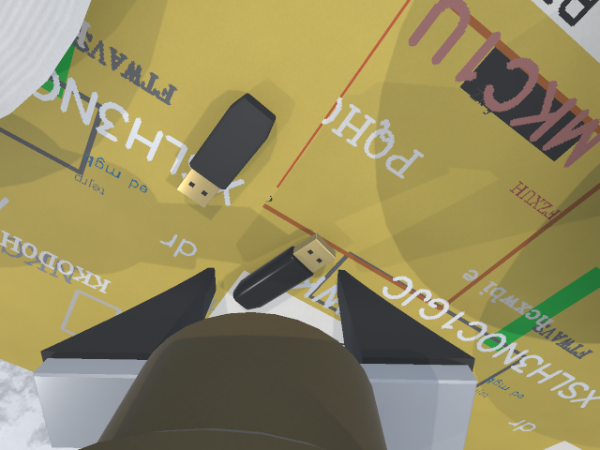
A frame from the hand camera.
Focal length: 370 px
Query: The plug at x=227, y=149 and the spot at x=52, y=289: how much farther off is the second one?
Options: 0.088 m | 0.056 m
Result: 0.056 m
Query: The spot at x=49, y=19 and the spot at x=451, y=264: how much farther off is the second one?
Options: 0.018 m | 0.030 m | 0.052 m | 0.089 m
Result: 0.052 m
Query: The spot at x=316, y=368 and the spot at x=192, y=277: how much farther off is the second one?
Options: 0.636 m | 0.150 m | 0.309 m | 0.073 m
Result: 0.073 m
